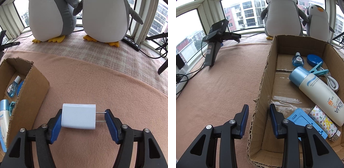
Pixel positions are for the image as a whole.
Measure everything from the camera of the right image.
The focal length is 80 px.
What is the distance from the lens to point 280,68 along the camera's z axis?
179 millimetres

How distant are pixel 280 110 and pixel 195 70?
35.6cm

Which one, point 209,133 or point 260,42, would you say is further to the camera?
point 260,42

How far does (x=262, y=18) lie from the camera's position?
0.276 metres

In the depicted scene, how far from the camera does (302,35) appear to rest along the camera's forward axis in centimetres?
27.0

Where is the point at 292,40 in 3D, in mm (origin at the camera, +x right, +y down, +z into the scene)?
(87, -118, 178)

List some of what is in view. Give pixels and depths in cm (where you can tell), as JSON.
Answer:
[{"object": "cream sunscreen bottle", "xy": [322, 95], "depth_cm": 9.2}, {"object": "round blue case", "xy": [314, 60], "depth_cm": 16.1}, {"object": "light blue plastic holder", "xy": [303, 120], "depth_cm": 9.4}, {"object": "patterned lighter", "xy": [324, 122]}, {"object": "coiled white cable", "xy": [332, 81]}, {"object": "small blue liquid bottle", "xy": [298, 60], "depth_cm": 15.6}]

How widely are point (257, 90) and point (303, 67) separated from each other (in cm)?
12.5

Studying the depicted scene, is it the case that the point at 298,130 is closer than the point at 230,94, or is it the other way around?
the point at 298,130

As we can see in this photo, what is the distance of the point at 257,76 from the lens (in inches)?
7.04

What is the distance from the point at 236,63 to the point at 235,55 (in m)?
0.057

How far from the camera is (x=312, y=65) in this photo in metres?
0.163

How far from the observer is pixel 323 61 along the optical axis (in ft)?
0.565

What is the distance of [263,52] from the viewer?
9.47 inches

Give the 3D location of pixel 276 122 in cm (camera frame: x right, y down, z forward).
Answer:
(1.7, 4.1, 7.7)

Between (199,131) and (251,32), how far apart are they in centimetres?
50.1

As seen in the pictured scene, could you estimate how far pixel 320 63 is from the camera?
136 millimetres

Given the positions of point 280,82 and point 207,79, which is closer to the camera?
point 280,82
